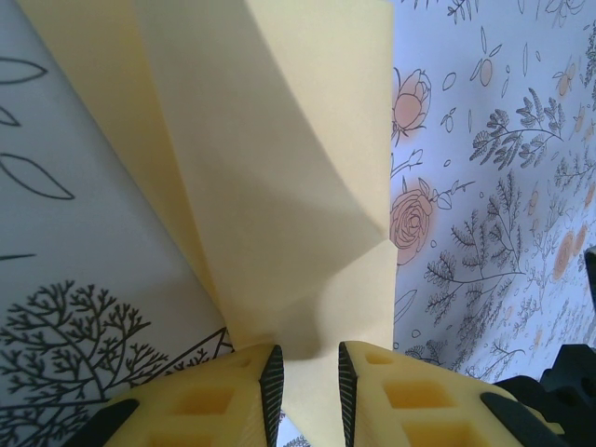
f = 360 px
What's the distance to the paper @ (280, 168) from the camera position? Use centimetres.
The camera is 7.7 centimetres from the paper @ (280, 168).

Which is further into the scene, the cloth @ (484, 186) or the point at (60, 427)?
The cloth @ (484, 186) lies farther out.

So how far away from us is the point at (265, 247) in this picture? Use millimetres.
Close to 80 millimetres.

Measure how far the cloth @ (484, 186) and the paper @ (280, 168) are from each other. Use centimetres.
The distance is about 11.2 centimetres.

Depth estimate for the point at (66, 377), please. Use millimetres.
62 millimetres.

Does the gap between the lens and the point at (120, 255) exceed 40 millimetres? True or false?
True

